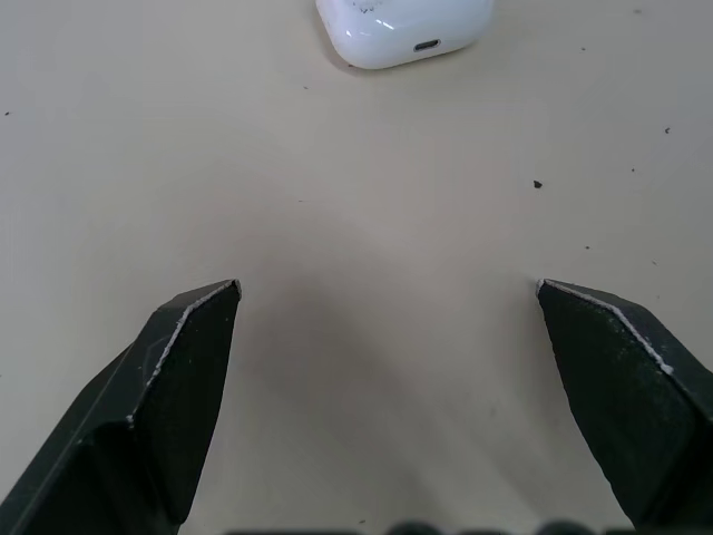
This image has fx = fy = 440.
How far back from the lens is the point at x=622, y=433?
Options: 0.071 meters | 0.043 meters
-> 0.071 meters
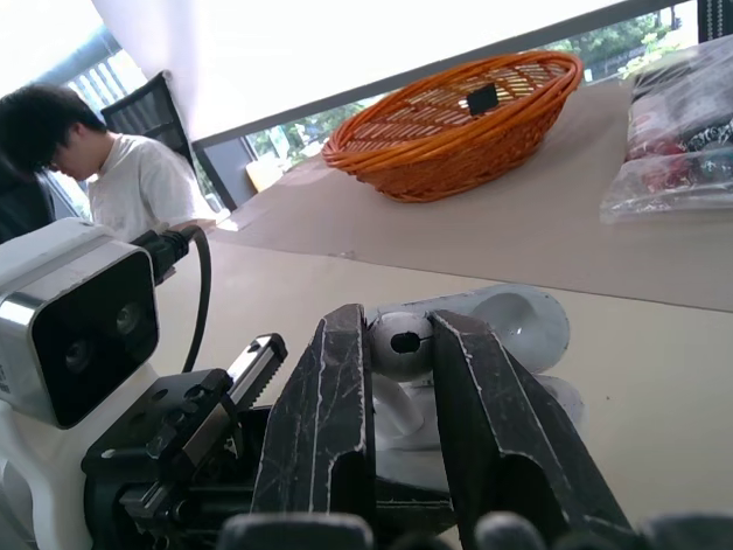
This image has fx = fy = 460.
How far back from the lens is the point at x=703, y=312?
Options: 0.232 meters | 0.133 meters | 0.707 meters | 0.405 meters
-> 0.232 meters
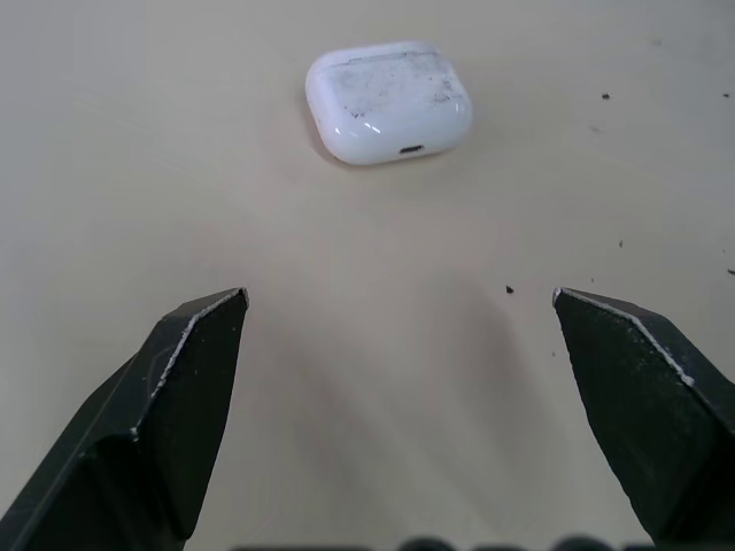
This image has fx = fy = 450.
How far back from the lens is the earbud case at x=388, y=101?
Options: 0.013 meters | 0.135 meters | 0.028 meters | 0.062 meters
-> 0.135 meters
